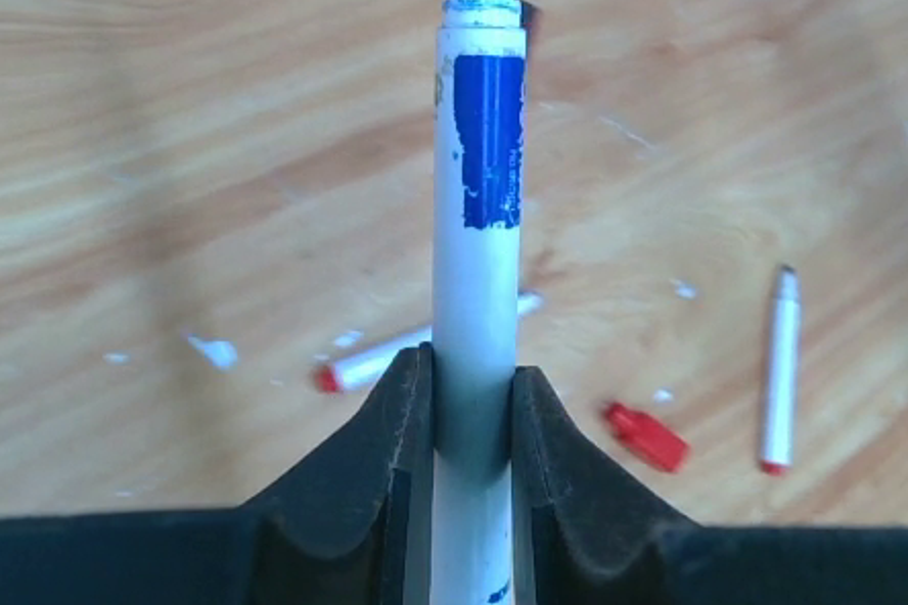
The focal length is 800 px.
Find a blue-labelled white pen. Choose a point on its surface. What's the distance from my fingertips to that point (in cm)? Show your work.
Where the fingertips would meet: at (474, 374), depth ≈ 14.9 cm
Blue-labelled white pen: at (481, 37), depth ≈ 12.2 cm
Ahead = object depth − fingertip depth = 12.2 − 14.9 = -2.7 cm
Right of the fingertips ≈ 0.1 cm
Down from the fingertips ≈ -5.5 cm
Total distance = √(ahead² + right² + down²) = √((-2.7)² + 0.1² + (-5.5)²) = 6.1 cm
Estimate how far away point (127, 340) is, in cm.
23.8
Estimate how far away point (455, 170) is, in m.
0.13
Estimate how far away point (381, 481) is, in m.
0.09
